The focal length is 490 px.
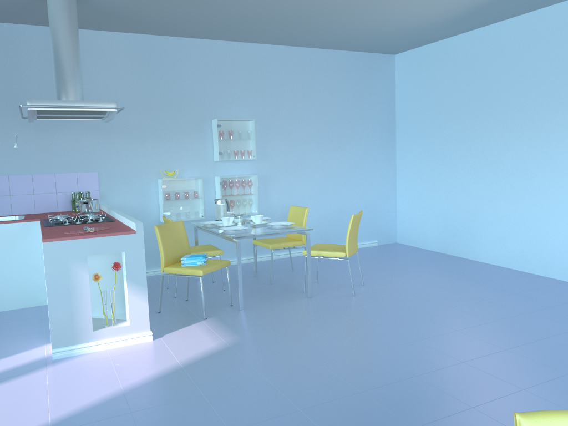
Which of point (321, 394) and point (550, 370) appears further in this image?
point (550, 370)

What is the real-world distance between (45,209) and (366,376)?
3.55 m

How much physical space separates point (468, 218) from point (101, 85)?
413 centimetres

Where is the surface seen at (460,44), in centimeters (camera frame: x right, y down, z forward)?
(196, -187, 546)

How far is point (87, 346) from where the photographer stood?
10.2 ft

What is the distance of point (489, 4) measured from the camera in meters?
4.42

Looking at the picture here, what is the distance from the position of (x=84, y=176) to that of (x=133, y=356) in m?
2.43

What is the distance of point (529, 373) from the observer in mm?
2626

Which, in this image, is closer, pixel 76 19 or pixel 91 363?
pixel 91 363

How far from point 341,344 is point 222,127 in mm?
2982

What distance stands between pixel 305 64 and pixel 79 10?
2613mm

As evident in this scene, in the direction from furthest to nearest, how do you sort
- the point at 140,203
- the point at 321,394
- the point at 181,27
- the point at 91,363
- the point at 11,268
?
the point at 140,203 → the point at 181,27 → the point at 11,268 → the point at 91,363 → the point at 321,394

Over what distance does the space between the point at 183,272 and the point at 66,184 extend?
185cm

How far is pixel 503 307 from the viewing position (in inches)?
148

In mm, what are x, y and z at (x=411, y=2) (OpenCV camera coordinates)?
(1112, -1831, 4279)

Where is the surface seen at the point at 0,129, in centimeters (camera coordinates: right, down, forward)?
(-260, -77, 452)

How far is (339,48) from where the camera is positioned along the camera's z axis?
5.98 metres

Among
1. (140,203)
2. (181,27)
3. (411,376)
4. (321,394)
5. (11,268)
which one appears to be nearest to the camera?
(321,394)

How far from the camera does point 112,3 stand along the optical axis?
4.04m

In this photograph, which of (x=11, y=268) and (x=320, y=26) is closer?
(x=11, y=268)

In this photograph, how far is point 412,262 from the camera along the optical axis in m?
5.47

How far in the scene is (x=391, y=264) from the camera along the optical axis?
537 centimetres

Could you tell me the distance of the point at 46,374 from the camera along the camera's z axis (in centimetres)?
282
